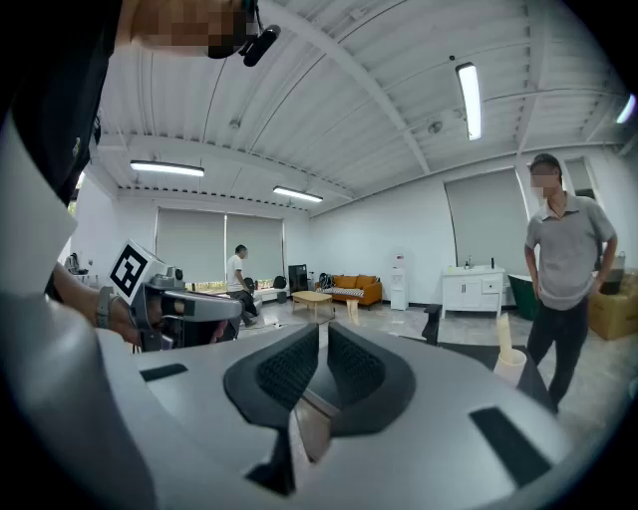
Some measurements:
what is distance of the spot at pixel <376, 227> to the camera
Measured from the camera, the spot at pixel <376, 227> is 3.51 meters away.
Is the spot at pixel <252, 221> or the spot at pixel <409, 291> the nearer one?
Of the spot at pixel <252, 221> and the spot at pixel <409, 291>, the shallower in depth is the spot at pixel <409, 291>.
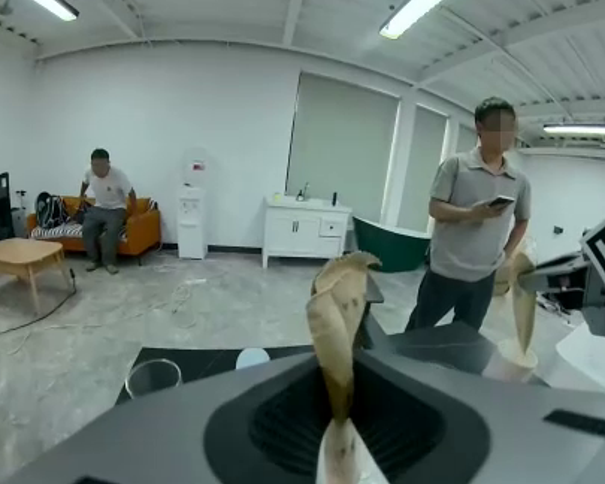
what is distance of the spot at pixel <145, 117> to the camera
Measured from the camera, the spot at pixel <145, 117> is 2.36 meters away.
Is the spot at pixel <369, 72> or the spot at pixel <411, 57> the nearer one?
Of the spot at pixel <369, 72> and the spot at pixel <411, 57>, the shallower in depth is the spot at pixel <411, 57>.
